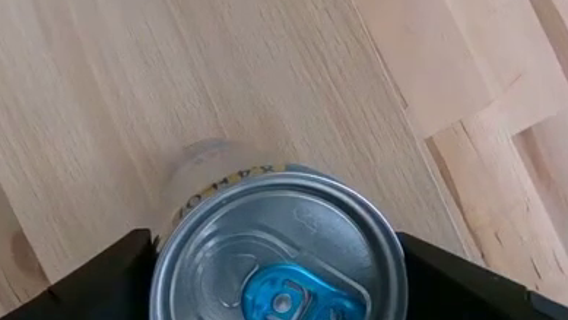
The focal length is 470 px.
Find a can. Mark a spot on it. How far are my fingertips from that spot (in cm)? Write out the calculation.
Where the fingertips would meet: pixel (283, 249), depth ≈ 10.9 cm
Can: pixel (279, 282), depth ≈ 9.2 cm
Forward = object depth − fingertip depth = 9.2 − 10.9 = -1.7 cm
Right of the fingertips ≈ -0.2 cm
Down from the fingertips ≈ 0.4 cm
Total distance = √(forward² + right² + down²) = √((-1.7)² + (-0.2)² + 0.4²) = 1.8 cm
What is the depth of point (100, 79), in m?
0.233
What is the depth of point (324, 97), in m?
0.233
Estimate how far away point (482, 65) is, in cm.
27.5
